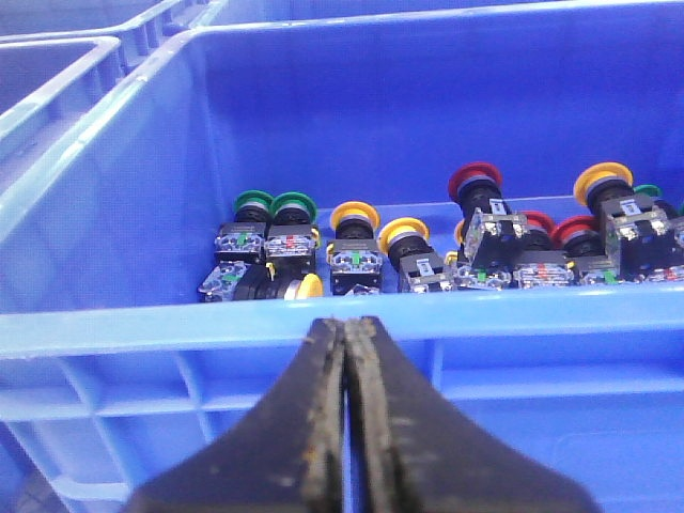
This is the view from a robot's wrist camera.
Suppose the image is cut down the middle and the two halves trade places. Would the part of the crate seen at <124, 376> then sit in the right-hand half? yes
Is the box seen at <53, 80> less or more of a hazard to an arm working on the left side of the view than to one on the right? more
